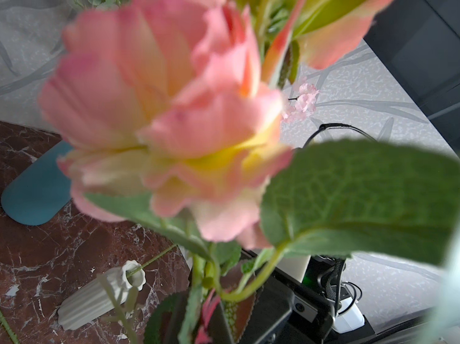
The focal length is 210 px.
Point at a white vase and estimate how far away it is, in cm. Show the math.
Pixel: (88, 304)
Edge pixels: (58, 318), (142, 270)
Span in the image = √((142 - 58)² + (318 - 270)²) = 97 px
True span ≈ 18.6 cm
Depth = focal length · true span / span in the image = 210 · 18.6 / 97 = 40.3 cm
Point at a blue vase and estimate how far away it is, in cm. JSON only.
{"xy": [34, 197], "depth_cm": 39.2}
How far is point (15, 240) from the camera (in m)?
0.405
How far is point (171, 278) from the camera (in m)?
0.733
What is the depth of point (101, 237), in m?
0.577
